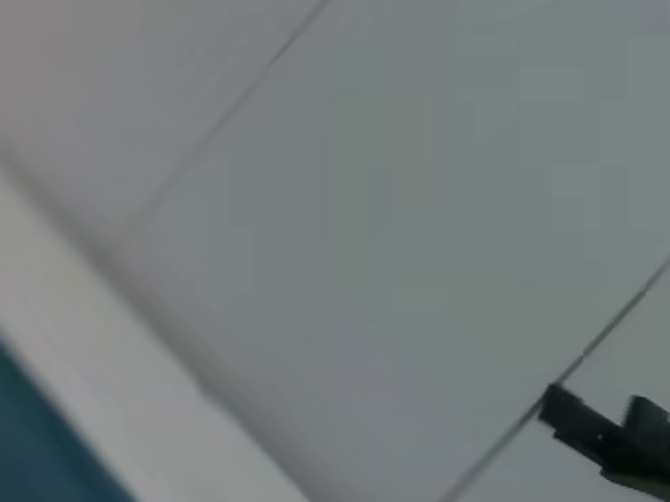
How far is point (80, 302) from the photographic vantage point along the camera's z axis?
0.917 metres

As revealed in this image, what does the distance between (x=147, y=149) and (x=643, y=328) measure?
0.476m

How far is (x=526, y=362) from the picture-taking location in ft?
3.139

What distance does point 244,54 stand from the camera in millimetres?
1099

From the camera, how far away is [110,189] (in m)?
1.122

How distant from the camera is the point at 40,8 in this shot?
1.185 meters

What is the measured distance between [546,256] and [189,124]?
354mm

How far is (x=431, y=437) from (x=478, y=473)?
0.048 metres

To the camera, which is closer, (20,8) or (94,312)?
(94,312)

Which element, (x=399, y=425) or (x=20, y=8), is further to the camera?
(x=20, y=8)

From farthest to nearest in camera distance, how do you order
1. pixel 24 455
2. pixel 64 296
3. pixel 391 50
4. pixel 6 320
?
pixel 391 50, pixel 64 296, pixel 6 320, pixel 24 455

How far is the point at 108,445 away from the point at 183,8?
536 millimetres

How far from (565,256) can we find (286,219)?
248 mm

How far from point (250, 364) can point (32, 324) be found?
284mm

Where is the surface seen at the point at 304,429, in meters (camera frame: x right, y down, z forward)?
(-0.026, 0.150, 1.011)

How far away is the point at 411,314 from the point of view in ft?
3.275

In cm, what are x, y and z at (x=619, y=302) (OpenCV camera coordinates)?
(22.3, 4.0, 94.0)

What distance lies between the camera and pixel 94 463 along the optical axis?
0.665 m

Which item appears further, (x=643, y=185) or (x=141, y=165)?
(x=141, y=165)

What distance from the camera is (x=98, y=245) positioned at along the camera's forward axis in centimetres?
110.9

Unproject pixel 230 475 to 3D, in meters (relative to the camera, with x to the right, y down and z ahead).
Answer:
(-0.073, 0.158, 0.852)

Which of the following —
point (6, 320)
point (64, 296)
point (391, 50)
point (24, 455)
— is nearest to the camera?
point (24, 455)

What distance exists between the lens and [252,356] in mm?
1040
